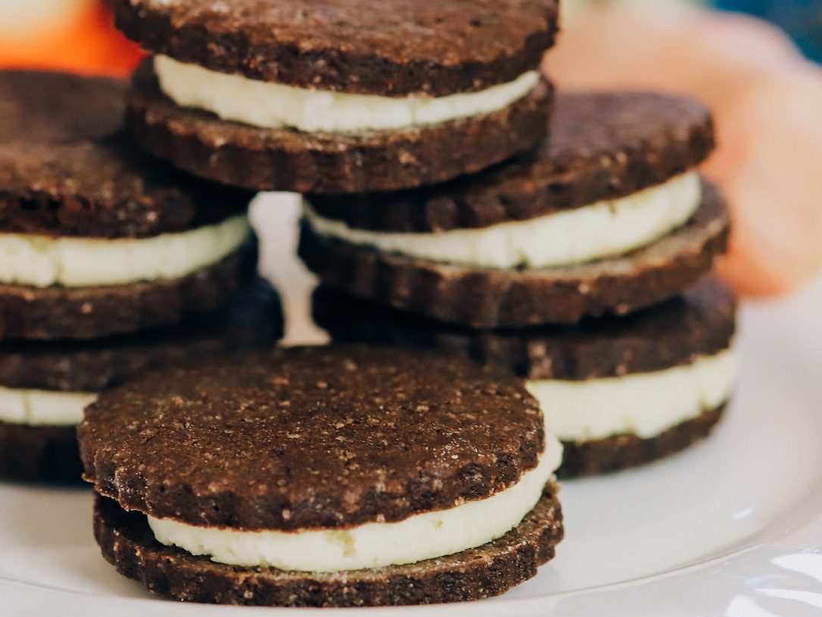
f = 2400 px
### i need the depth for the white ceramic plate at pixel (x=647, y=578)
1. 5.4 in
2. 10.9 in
2

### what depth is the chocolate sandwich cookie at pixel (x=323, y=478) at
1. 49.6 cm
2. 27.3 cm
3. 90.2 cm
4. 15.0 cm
2

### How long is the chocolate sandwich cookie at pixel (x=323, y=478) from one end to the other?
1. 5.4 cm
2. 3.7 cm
1

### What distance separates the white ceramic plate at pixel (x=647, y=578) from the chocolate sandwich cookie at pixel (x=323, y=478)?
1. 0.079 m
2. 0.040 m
2

